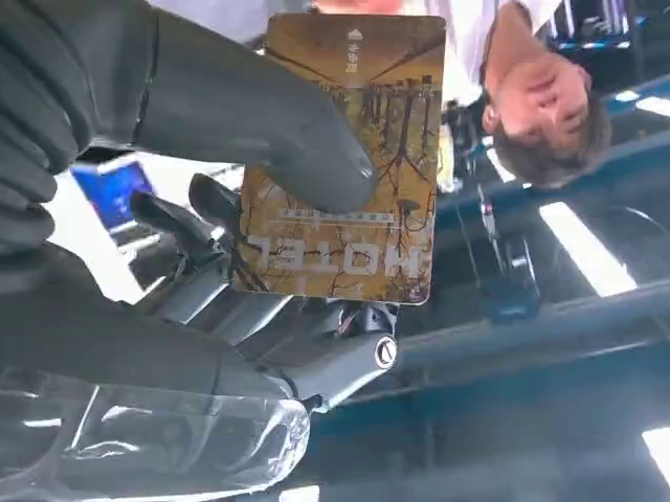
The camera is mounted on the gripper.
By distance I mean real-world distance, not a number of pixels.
Question: How far are the spot at (313, 260) and the spot at (430, 184) from each other?
Answer: 3.8 cm

Question: Find the depth of the spot at (313, 260).
Answer: 12.5 cm

Question: Does the gap between the lens and the spot at (430, 184) exceed 5 cm?
Answer: Yes

